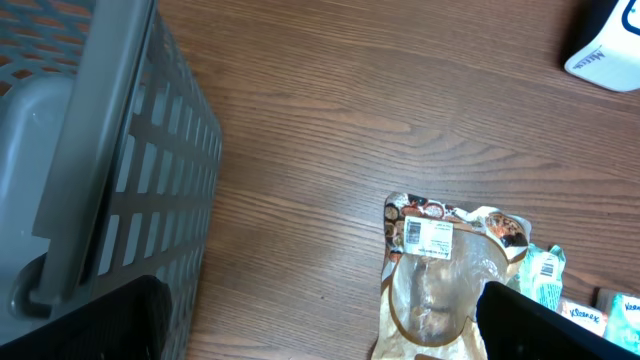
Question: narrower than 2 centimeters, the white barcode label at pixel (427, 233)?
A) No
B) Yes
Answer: A) No

